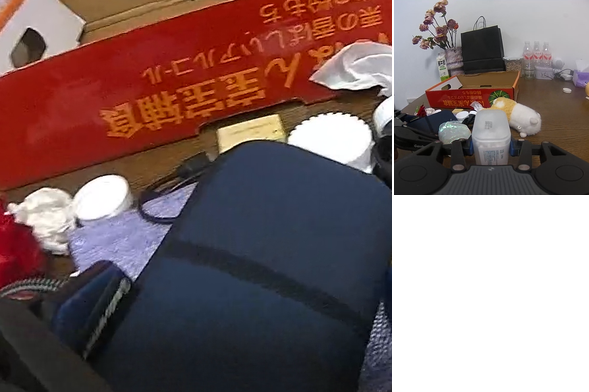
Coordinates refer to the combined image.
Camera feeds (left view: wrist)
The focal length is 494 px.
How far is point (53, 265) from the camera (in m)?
0.208
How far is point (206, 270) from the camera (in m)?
0.134
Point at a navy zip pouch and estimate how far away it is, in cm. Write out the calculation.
Pixel: (260, 261)
Edges: (153, 255), (373, 321)
Apparent size = √((373 - 153)² + (321 - 255)²) = 230 px
True size ≈ 6.8 cm
Depth = focal length · true size / apparent size = 494 · 6.8 / 230 = 14.6 cm
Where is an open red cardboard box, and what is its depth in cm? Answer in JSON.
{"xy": [194, 96], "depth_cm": 25.3}
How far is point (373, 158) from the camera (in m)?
0.203
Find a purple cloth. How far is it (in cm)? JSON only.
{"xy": [122, 241], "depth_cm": 20.0}
